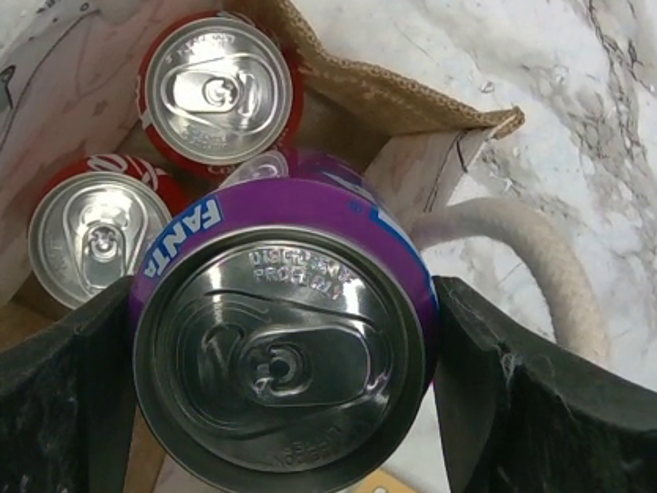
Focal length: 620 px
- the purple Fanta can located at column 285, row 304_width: 0.061 m.
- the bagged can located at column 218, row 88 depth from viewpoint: 0.228 m.
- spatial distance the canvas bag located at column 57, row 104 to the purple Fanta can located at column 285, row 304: 0.159 m.
